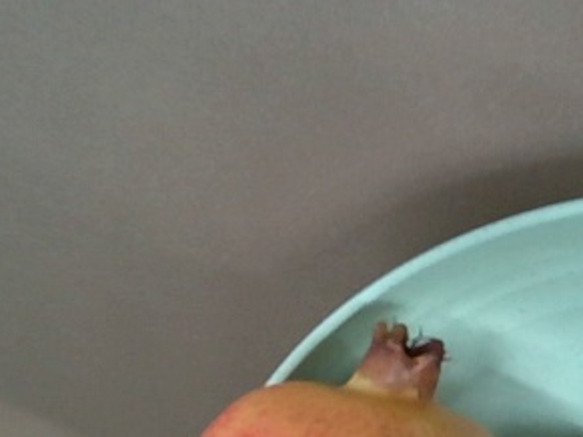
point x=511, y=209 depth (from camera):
17.5 cm
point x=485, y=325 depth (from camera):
17.5 cm
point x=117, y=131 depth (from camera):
19.7 cm
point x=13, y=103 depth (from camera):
20.3 cm
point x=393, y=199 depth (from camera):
18.2 cm
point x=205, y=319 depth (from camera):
20.2 cm
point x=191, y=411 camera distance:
21.0 cm
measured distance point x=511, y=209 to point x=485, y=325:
2.8 cm
